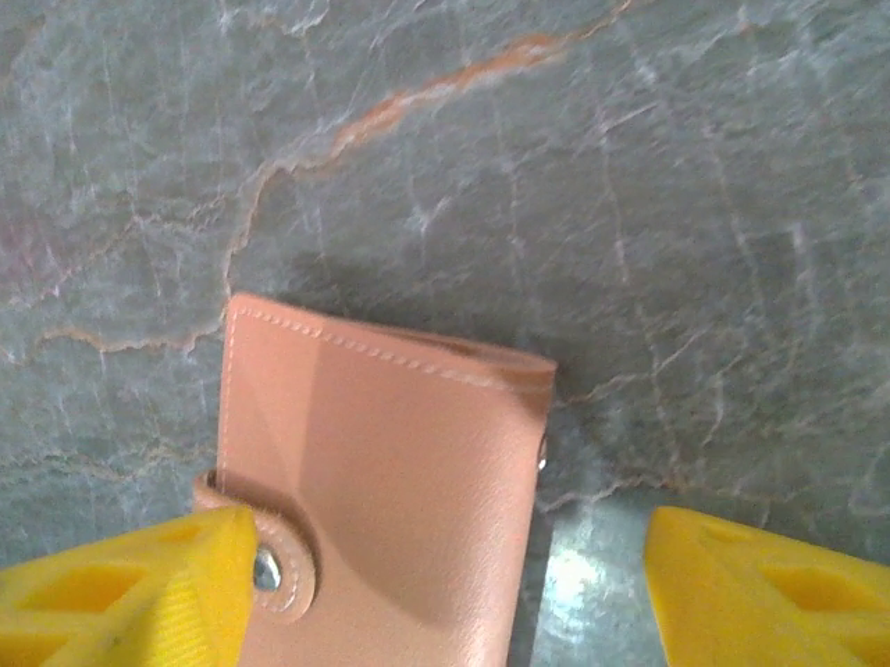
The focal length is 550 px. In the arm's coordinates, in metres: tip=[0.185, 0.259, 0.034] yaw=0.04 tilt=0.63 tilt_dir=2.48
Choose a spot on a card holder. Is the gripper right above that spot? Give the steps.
Card holder: pixel (391, 471)
Spot straight below the gripper: (452, 533)
Offset right in the image ≈ -0.012 m
Offset up in the image ≈ 0.009 m
Image right, in the arm's axes = (cos(yaw), sin(yaw)) = (cos(0.04), sin(0.04)) = (0.999, 0.040)
Image up, in the arm's axes = (-sin(yaw), cos(yaw)) = (-0.040, 0.999)
Move = offset right · image right + offset up · image up = -0.012 · (0.999, 0.040) + 0.009 · (-0.040, 0.999) = (-0.012, 0.009) m
New position = tip + move = (0.185, 0.259) + (-0.012, 0.009) = (0.173, 0.268) m
Length of the move = √((-0.012)² + 0.009²) = 0.015 m
Lined up (within 0.02 m)? 0.015 < 0.02, so yes
